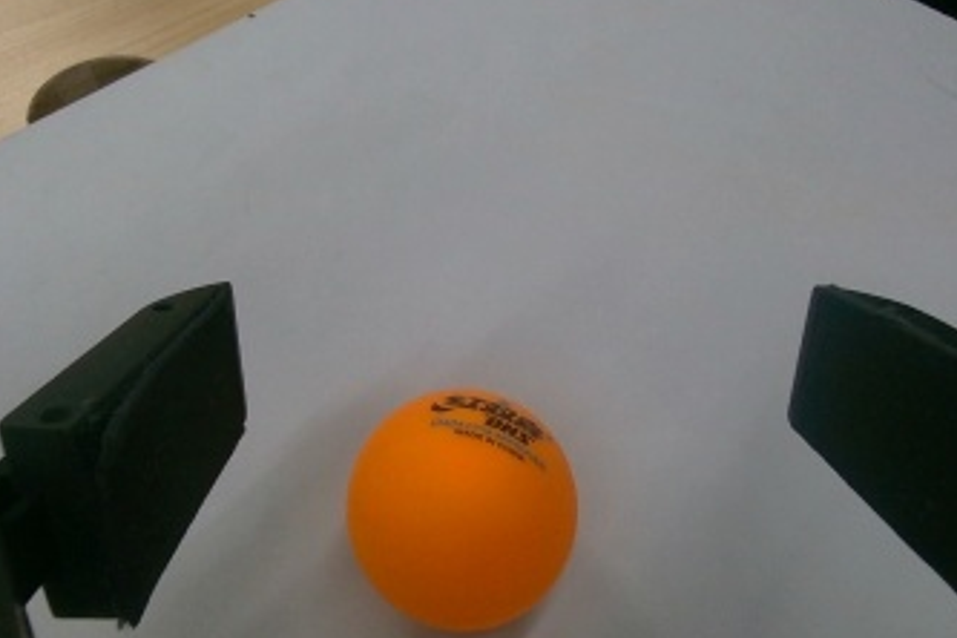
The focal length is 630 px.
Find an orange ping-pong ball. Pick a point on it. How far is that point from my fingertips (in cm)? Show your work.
Where the fingertips would meet: at (506, 315), depth ≈ 11.2 cm
Orange ping-pong ball: at (461, 510), depth ≈ 9.6 cm
Ahead = object depth − fingertip depth = 9.6 − 11.2 = -1.6 cm
Right of the fingertips ≈ -0.8 cm
Down from the fingertips ≈ 3.0 cm
Straight-line distance = √(ahead² + right² + down²) = √((-1.6)² + (-0.8)² + 3.0²) = 3.5 cm
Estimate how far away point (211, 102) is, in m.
0.18
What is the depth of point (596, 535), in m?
0.13
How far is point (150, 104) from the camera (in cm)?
18.2
